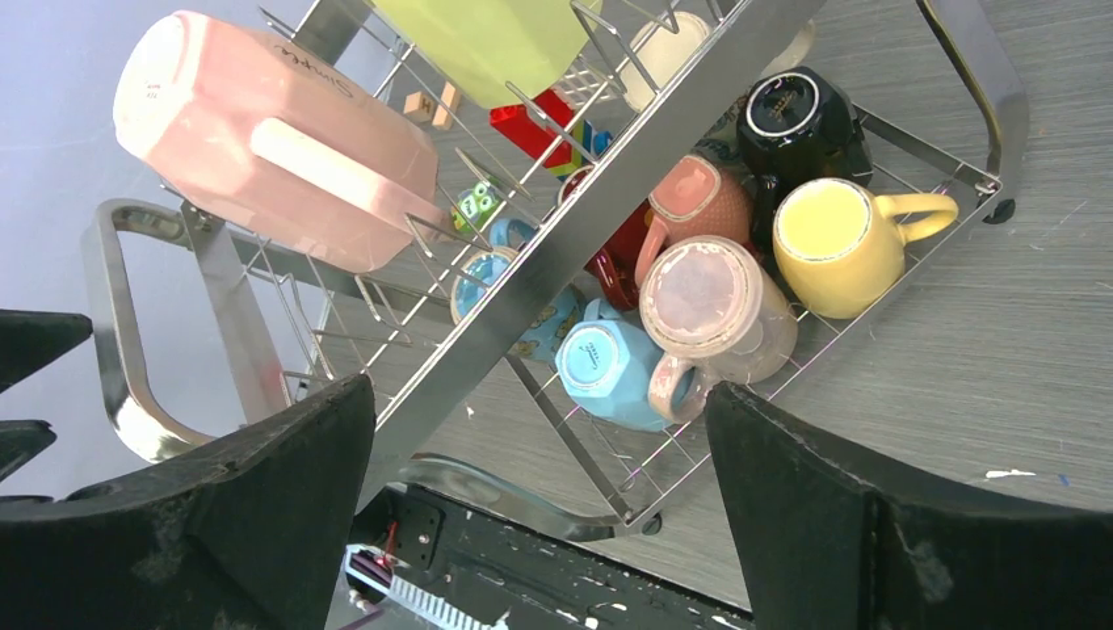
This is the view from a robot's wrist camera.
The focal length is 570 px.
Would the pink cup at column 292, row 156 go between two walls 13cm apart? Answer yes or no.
yes
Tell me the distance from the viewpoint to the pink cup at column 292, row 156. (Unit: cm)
20.6cm
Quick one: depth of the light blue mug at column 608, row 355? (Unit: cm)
40.8cm
